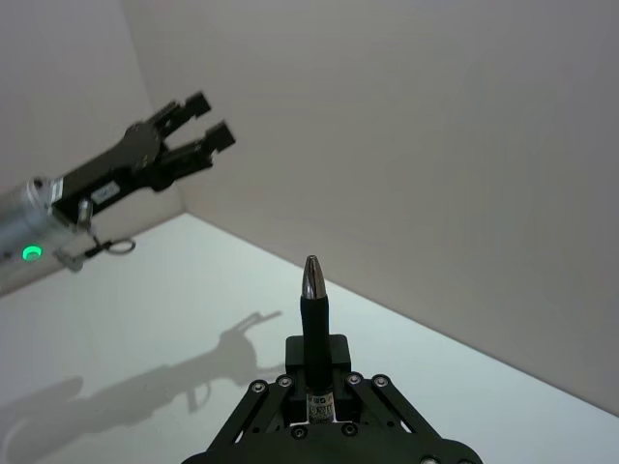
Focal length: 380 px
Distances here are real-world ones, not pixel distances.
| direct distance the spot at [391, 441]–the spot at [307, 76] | 44.2 centimetres. |
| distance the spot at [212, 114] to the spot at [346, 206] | 30.2 centimetres. |
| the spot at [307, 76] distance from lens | 46.8 centimetres. |
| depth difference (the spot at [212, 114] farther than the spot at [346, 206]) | 12.8 centimetres. |
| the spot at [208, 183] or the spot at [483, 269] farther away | The spot at [208, 183]. |
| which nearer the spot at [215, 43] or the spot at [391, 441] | The spot at [391, 441]. |
